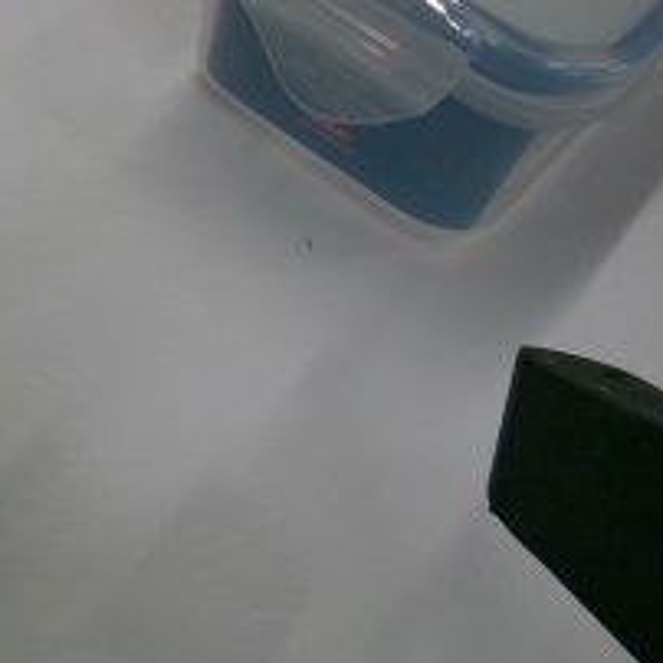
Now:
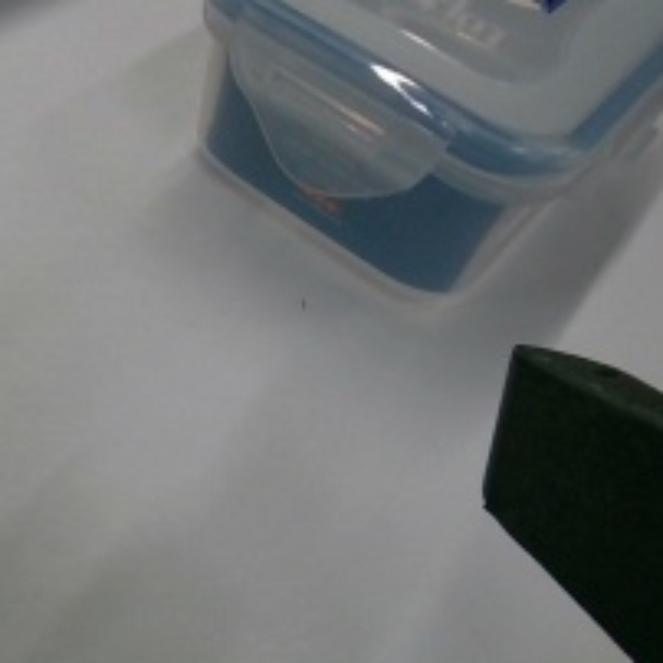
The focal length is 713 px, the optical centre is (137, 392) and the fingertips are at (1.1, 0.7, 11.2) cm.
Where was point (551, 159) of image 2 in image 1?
[593, 74]
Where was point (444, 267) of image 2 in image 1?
[466, 201]
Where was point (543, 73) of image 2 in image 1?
out of view
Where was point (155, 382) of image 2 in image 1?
[145, 331]
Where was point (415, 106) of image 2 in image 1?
[435, 16]
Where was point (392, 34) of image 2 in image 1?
out of view
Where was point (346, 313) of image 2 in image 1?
[355, 253]
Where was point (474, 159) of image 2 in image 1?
[501, 76]
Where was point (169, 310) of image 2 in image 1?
[161, 251]
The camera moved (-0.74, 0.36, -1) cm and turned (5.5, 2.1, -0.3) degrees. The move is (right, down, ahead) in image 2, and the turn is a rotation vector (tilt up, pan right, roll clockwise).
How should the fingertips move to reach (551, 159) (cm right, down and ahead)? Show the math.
Match in image 1: (593, 74)
Lens distortion: small
Corrected for the turn = (593, 74) rotated by (-5.5, -2.1, 0.3) degrees = (543, 161)
Shift in x = 543 − 551 = -8 px, too small to triangulate
Depth by eye ≈ 12.8 cm
Right of the camera = (x − centre x) × depth ÷ focal length = (551 − 137) × 12.8 ÷ 713 = 7.4 cm
Down from the camera = (y − centre y) × depth ÷ focal length = (159 − 392) × 12.8 ÷ 713 = -4.2 cm
From the fingertips = (right, down, depth) − fingertips = (7.4, -4.2, 12.8) − (1.1, 0.7, 11.2) = (6.3, -4.9, 1.6) cm
Between the fingers? no
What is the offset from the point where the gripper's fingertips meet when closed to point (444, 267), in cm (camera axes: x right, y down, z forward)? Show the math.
Match in image 1: (466, 201)
Lens distortion: small
Corrected for the turn = (466, 201) rotated by (-5.5, -2.1, 0.3) degrees = (429, 277)
Shift in x = 429 − 444 = -15 px
Pixels from centre = 429 − 137 = 292 px
Depth = (focal length × move right − pixels from centre × move ahead) ÷ shift = (713 × (-0.74) − 292 × (-1)) ÷ (-15) = (-527.62 − (-292)) ÷ (-15) = -235.62 ÷ (-15) = 15.7 cm
Right of the camera = (x − centre x) × depth ÷ focal length = (444 − 137) × 15.7 ÷ 713 = 6.8 cm
Down from the camera = (y − centre y) × depth ÷ focal length = (267 − 392) × 15.7 ÷ 713 = -2.8 cm
From the fingertips = (right, down, depth) − fingertips = (6.8, -2.8, 15.7) − (1.1, 0.7, 11.2) = (5.7, -3.5, 4.5) cm
Between the fingers? no
